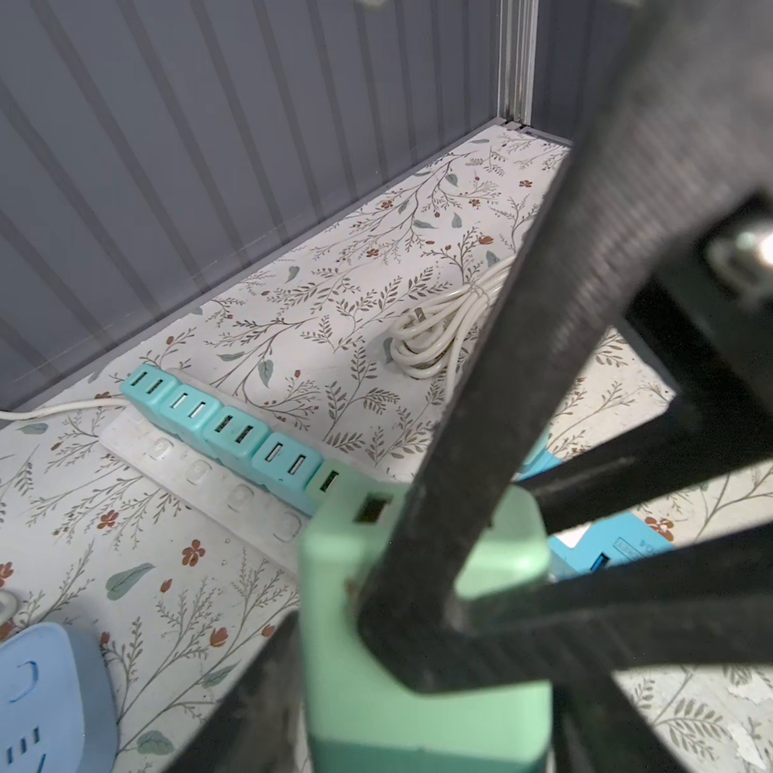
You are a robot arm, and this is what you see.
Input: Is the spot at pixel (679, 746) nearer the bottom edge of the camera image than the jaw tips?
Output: Yes.
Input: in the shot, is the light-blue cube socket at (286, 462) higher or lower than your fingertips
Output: The light-blue cube socket at (286, 462) is higher in the shot.
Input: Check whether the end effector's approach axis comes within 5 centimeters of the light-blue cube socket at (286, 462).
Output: no
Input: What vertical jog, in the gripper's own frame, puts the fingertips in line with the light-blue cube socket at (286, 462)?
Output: It's 6.4 centimeters down in the gripper's frame.
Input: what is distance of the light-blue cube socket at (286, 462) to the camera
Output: Close to 25.4 centimeters.
